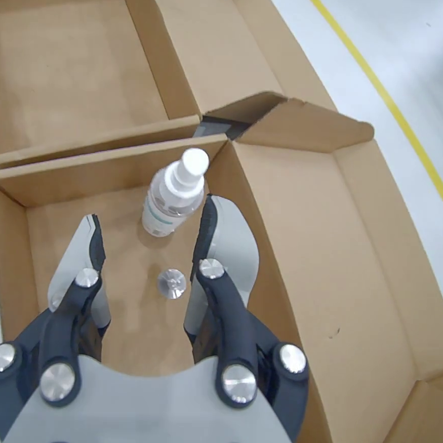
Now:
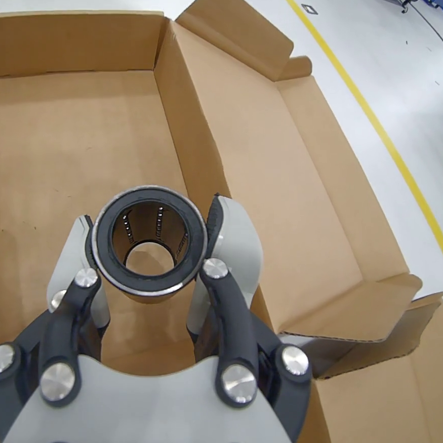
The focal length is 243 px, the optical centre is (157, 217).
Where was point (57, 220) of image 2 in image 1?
[48, 84]
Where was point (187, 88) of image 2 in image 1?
out of view
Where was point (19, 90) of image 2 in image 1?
[14, 3]
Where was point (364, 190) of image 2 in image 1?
[305, 67]
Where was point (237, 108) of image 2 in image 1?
out of view
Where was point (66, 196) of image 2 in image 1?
[54, 69]
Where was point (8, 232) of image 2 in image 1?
[13, 93]
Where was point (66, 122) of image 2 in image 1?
[51, 21]
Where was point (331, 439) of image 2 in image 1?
[248, 181]
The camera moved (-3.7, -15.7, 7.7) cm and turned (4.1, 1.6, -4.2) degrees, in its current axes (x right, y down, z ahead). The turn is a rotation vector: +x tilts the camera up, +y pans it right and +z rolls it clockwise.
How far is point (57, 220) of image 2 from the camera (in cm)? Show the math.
Same point in image 1: (48, 84)
Lens distortion: small
Without the rotation = (48, 84) rotated by (-4.1, -1.6, 4.2) degrees = (53, 97)
Disparity in y = 97 − 220 = -123 px
Pixels from centre = 97 − 217 = -120 px
Depth = (focal length × move down − pixels from centre × move ahead) / disparity = (243 × (-15.7) − (-120) × 7.7) / (-123) = (-3815.1 − (-924)) / (-123) = -2891.1 / (-123) = 23.5 cm
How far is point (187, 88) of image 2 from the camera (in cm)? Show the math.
Same point in image 1: out of view, so can't triangulate
Estimated depth ≈ 23.1 cm
